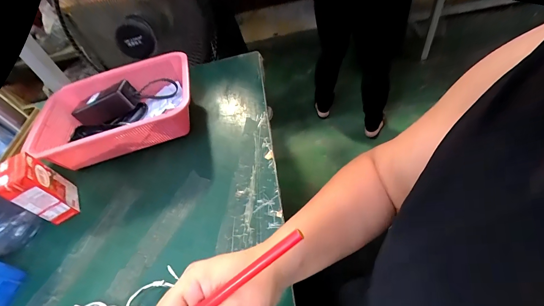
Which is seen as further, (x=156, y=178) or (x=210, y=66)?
(x=210, y=66)

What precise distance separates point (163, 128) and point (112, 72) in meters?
0.220

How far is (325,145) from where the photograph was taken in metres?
1.394

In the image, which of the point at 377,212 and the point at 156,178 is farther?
the point at 156,178

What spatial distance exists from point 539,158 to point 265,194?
0.304m

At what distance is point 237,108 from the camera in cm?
54.0

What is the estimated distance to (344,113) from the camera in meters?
1.535

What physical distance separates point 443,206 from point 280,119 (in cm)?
136.6

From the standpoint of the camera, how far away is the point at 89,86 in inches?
22.98

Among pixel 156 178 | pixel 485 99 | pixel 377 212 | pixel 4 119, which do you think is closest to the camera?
pixel 485 99

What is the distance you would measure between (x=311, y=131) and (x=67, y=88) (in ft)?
3.684

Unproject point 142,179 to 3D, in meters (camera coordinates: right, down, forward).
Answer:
(-0.229, 0.047, 0.477)

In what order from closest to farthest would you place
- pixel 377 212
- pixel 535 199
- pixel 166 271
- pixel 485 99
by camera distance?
pixel 535 199 → pixel 485 99 → pixel 377 212 → pixel 166 271

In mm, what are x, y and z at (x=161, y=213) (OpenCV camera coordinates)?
(-173, 94, 422)

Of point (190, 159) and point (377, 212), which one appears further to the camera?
point (190, 159)

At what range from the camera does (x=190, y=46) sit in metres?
0.804

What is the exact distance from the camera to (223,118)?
0.538 m

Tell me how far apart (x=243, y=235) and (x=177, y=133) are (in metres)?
0.243

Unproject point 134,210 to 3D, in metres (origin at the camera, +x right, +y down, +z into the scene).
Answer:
(-0.221, 0.093, 0.434)

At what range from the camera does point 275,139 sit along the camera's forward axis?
1.364 meters

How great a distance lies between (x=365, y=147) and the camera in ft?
4.504

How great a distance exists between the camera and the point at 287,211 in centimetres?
124.4

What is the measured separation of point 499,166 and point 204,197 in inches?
14.33
